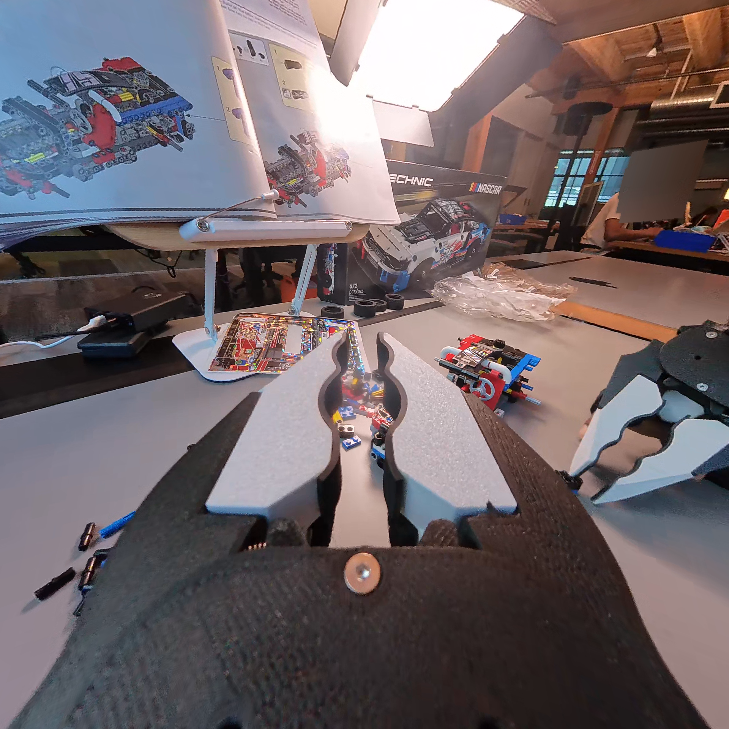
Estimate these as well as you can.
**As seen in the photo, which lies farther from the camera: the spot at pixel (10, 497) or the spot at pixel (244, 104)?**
the spot at pixel (244, 104)

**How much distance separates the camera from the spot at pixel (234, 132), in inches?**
roughly 11.8 inches

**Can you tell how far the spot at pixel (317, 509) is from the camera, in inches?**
roughly 2.8 inches

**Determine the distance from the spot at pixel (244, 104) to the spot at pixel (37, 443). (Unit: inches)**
roughly 14.4 inches

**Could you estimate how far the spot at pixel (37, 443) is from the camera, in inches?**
roughly 10.0 inches

